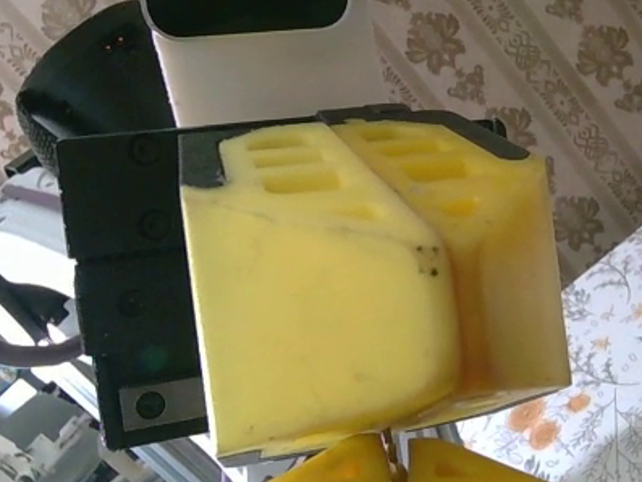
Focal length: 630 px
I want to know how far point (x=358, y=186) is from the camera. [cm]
7.9
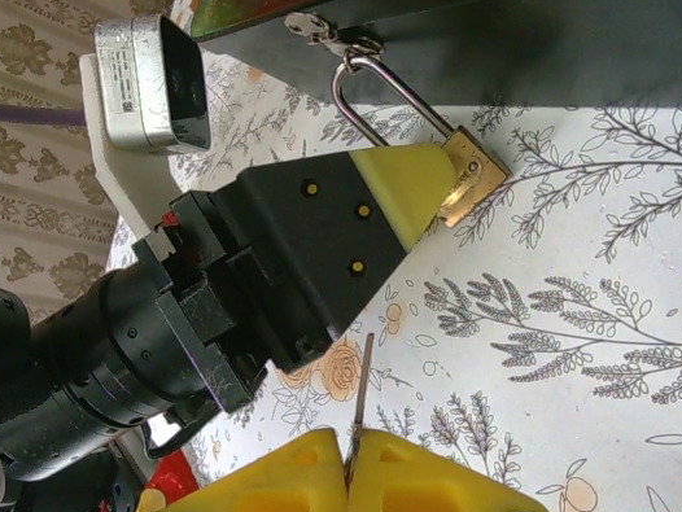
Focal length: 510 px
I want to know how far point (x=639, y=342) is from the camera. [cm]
14.0
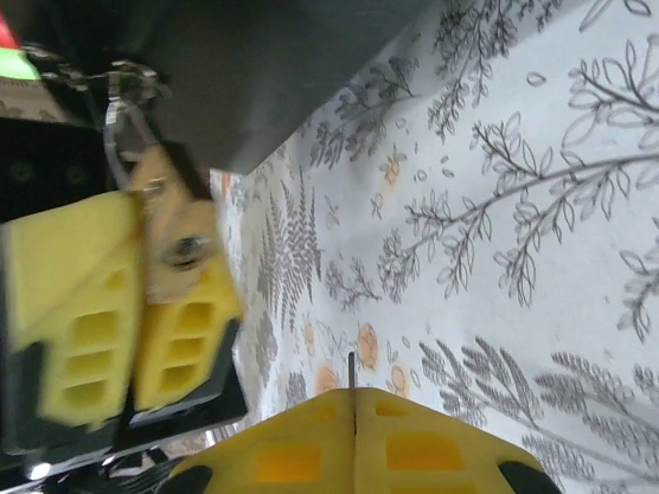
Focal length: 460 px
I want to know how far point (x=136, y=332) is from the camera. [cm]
12.4
